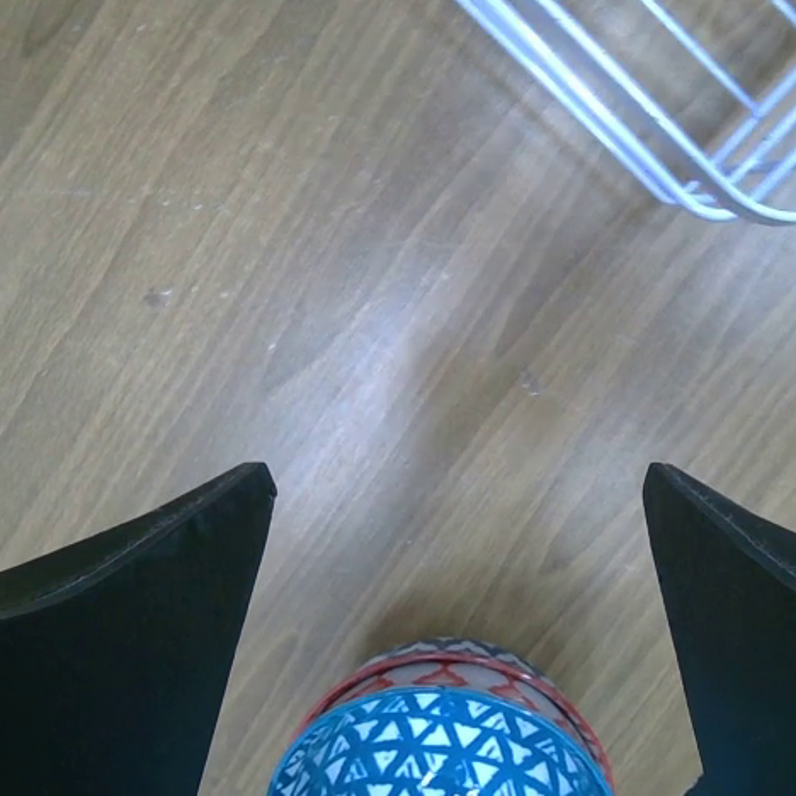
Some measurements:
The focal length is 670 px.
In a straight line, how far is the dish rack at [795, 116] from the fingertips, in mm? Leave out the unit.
203
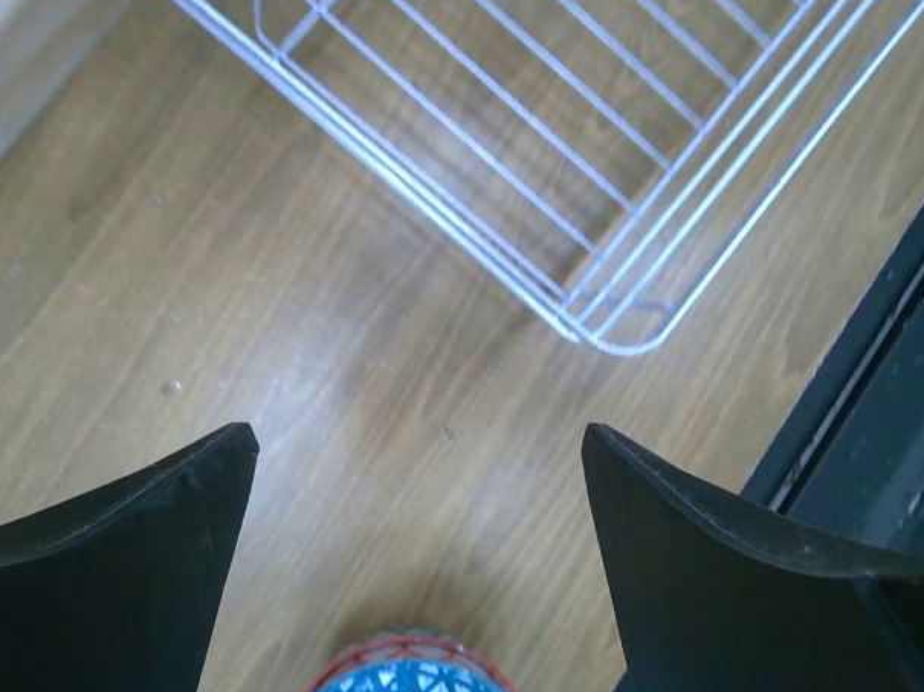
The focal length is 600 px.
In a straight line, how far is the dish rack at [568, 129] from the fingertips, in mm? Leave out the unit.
251
